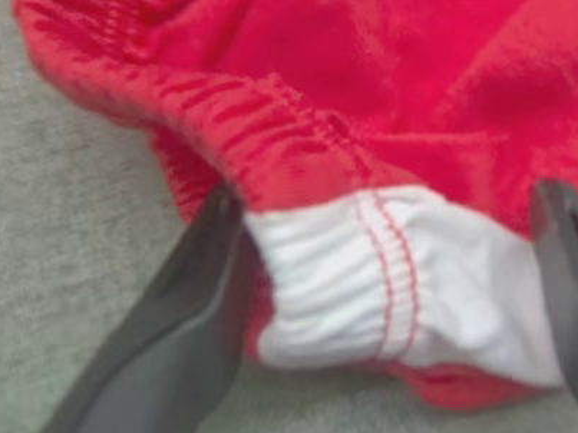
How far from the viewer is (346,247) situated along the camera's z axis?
9.4 centimetres

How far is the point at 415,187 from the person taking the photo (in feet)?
0.322

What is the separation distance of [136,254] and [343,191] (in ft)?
0.132

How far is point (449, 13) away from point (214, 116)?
0.173ft

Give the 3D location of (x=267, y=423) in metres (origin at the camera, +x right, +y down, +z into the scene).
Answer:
(-0.003, 0.030, 0.107)

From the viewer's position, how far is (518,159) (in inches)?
4.43

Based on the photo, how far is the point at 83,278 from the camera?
0.387 feet

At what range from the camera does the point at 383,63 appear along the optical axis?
0.119 meters

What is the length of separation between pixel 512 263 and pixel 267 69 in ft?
0.171

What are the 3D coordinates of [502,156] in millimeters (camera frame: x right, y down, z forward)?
(35, -10, 113)

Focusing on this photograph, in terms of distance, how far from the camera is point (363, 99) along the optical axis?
0.119 m

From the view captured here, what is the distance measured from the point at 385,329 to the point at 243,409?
27mm

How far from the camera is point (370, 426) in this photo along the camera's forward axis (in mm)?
106

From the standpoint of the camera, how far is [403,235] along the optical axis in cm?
9.5

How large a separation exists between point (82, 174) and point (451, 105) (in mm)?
63

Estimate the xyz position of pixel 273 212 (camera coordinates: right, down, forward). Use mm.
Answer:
(-2, -1, 93)

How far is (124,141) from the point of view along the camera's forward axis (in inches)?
5.10
